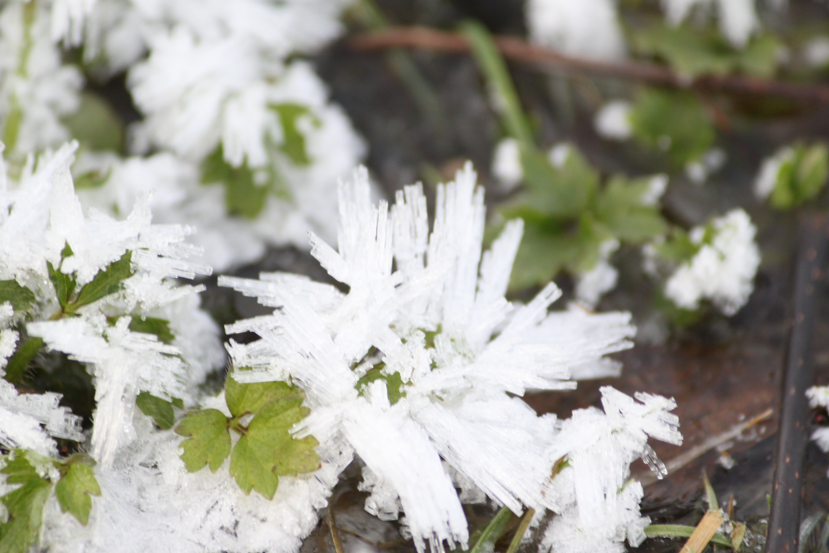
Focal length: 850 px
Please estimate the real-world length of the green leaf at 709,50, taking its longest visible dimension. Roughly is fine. 1 inch.
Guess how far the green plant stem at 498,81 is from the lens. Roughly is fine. 6 inches.
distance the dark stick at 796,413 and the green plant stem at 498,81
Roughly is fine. 3 inches.
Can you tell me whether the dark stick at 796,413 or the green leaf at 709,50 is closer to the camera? The dark stick.
